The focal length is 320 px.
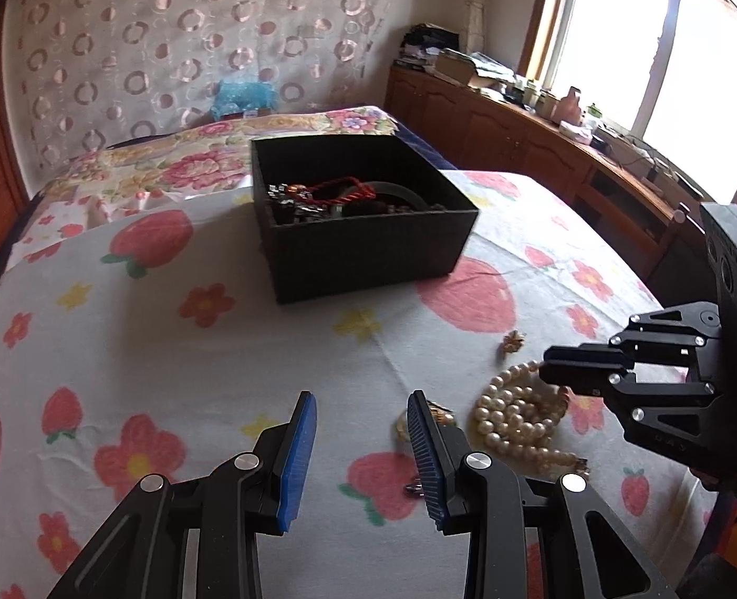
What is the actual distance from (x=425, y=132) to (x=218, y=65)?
4.302 ft

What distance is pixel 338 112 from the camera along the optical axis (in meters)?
1.240

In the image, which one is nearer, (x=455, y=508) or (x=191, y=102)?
(x=455, y=508)

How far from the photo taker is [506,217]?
1.022 ft

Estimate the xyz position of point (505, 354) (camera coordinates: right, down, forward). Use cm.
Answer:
(8.7, 3.4, 19.0)

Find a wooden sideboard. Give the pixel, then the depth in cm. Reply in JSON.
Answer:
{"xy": [548, 141], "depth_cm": 110.8}

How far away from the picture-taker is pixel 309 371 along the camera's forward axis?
0.532 feet

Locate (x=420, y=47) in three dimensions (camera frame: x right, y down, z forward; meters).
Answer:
(0.337, -1.621, 1.586)

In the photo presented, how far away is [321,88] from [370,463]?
2.138 meters

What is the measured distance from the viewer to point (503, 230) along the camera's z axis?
292 millimetres

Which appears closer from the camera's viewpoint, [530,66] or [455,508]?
[455,508]

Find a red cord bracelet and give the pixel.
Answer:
[343,191]

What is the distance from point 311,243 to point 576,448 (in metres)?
0.194

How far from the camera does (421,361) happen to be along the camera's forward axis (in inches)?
6.99

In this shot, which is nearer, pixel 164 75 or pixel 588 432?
pixel 588 432

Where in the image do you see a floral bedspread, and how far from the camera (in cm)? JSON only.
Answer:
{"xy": [164, 162], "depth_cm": 87.1}

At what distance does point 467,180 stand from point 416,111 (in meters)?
1.764

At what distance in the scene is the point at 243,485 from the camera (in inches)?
2.52

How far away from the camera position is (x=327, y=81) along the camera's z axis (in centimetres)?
169.4

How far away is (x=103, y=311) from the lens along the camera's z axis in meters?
0.161
